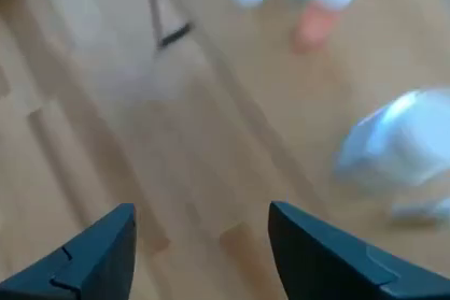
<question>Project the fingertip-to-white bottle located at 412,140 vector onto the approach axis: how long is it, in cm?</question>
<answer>8.0 cm</answer>
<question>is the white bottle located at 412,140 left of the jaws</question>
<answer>no</answer>
